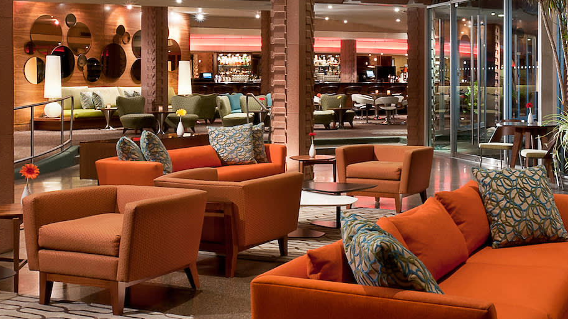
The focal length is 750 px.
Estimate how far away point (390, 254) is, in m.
2.473
